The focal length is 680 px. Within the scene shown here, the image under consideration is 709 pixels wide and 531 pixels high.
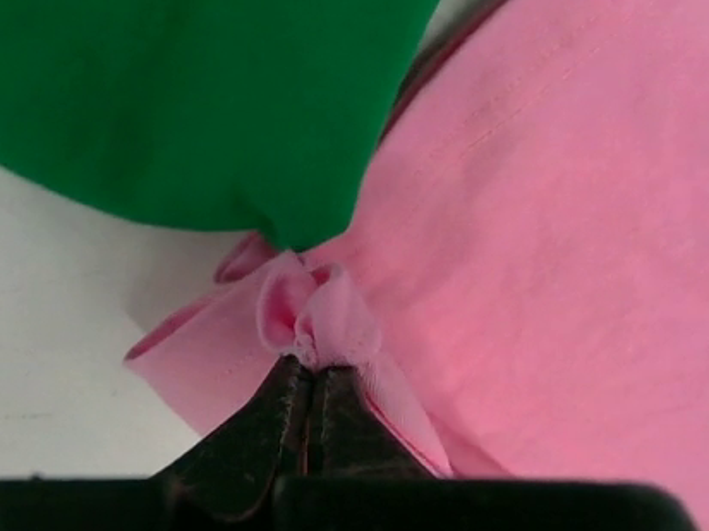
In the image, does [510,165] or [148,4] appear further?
[510,165]

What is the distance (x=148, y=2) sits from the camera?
130 millimetres

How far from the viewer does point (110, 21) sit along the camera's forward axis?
13.1 centimetres

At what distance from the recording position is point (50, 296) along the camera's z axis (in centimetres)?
18.0

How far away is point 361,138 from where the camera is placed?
0.438ft

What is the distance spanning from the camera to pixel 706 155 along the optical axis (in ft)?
0.588

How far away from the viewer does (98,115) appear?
5.35 inches

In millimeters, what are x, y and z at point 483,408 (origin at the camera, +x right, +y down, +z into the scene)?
(38, 42, 199)

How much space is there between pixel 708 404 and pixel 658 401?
0.057 ft

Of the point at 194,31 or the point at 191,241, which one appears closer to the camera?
the point at 194,31

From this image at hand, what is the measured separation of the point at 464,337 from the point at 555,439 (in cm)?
4.6

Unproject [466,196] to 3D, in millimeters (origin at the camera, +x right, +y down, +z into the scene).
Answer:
(29, -18, 178)

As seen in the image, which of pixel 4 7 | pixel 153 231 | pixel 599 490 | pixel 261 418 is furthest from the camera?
pixel 153 231

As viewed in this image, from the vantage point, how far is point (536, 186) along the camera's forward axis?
0.586 feet

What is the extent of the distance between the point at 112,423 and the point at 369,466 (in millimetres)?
133

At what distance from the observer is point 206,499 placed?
0.235 ft

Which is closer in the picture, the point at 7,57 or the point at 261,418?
the point at 261,418

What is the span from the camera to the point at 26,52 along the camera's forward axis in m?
0.131

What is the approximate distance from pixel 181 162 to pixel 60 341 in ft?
0.259

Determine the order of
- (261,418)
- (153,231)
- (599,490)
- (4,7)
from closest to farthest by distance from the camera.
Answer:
1. (599,490)
2. (261,418)
3. (4,7)
4. (153,231)

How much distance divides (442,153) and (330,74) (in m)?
0.051

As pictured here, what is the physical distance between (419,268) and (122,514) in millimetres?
152

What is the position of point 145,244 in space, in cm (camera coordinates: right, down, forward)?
(-5.5, -0.5, 17.7)
